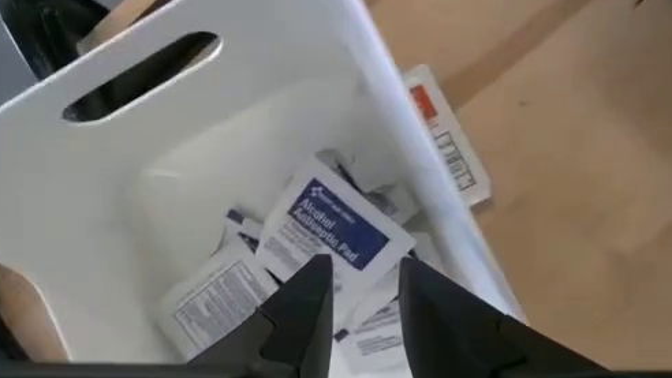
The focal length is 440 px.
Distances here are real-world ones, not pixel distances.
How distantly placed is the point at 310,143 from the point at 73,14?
0.117m

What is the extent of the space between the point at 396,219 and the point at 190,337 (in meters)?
0.102

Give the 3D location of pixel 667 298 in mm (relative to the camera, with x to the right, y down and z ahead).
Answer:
(130, 43, 171)

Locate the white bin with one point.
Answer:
(343, 37)

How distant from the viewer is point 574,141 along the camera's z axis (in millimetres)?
178

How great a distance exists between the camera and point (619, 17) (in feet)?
0.581

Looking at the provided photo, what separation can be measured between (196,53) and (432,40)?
102 mm

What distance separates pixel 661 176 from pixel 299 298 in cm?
16.6

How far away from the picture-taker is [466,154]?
0.602 ft

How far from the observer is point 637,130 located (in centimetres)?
17.5

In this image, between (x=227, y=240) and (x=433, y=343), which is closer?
(x=433, y=343)

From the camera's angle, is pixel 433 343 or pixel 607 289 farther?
pixel 607 289

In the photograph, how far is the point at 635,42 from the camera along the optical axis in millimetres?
176

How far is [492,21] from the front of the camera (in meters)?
0.184

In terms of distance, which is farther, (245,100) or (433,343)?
(245,100)

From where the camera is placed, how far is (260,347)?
0.062 metres

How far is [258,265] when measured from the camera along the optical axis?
0.184m

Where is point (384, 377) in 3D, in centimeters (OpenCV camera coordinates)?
(2.0, 7.8, 18.0)
